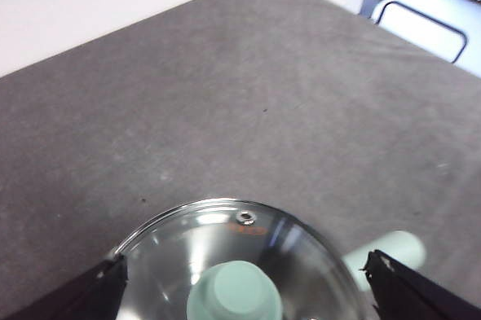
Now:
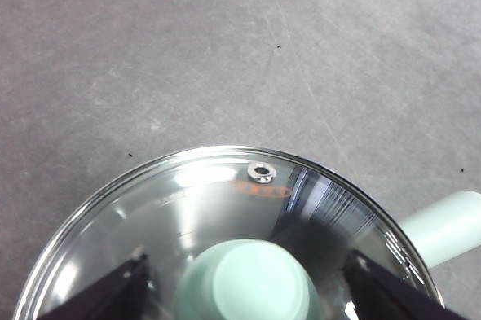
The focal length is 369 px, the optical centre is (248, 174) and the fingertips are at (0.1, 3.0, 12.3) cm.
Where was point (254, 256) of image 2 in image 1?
[238, 268]
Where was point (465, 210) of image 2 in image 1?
[397, 246]
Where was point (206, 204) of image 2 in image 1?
[207, 240]
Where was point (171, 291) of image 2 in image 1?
[185, 298]
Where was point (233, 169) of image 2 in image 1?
[226, 215]
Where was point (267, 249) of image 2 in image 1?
[246, 264]
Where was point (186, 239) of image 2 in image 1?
[194, 266]
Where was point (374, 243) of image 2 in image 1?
[323, 266]
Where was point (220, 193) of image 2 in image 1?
[217, 232]
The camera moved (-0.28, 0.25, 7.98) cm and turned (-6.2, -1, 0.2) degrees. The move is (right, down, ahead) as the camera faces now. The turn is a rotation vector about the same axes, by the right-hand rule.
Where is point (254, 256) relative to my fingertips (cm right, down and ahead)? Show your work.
In image 1: (238, 268)
Lens distortion: small
With the camera's turn undone = (238, 268) rotated by (6.2, 1, -0.2) degrees = (245, 226)
Disparity in y = 226 − 256 = -30 px
Pixels from centre = 226 − 174 = 52 px
Depth = (focal length × move down − pixels from centre × move ahead) / disparity = (369 × 0.25 − 52 × 7.98) / (-30) = (92.25 − 414.96) / (-30) = -322.71 / (-30) = 10.8 cm
Right of the camera = (x − centre x) × depth / focal length = (254 − 248) × 10.8 / 369 = 0.2 cm
Down from the camera = (y − centre y) × depth / focal length = (256 − 174) × 10.8 / 369 = 2.4 cm
From the fingertips = (right, down, depth) − fingertips = (0.2, 2.4, 10.8) − (0.1, 3.0, 12.3) = (0.1, -0.6, -1.5) cm
Would closing now pinch that exact spot? maybe
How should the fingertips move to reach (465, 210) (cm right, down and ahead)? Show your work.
In image 1: (397, 246)
Lens distortion: small
With the camera's turn undone = (397, 246) rotated by (6.2, 1, -0.2) degrees = (402, 205)
Disparity in x = 402 − 465 = -63 px
Pixels from centre = 402 − 248 = 154 px
Depth = (focal length × move right − pixels from centre × move ahead) / disparity = (369 × (-0.28) − 154 × 7.98) / (-63) = (-103.32 − 1228.92) / (-63) = -1332.24 / (-63) = 21.1 cm
Right of the camera = (x − centre x) × depth / focal length = (465 − 248) × 21.1 / 369 = 12.4 cm
Down from the camera = (y − centre y) × depth / focal length = (210 − 174) × 21.1 / 369 = 2.1 cm
From the fingertips = (right, down, depth) − fingertips = (12.4, 2.1, 21.1) − (0.1, 3.0, 12.3) = (12.3, -0.9, 8.8) cm
Would closing now pinch that exact spot? no
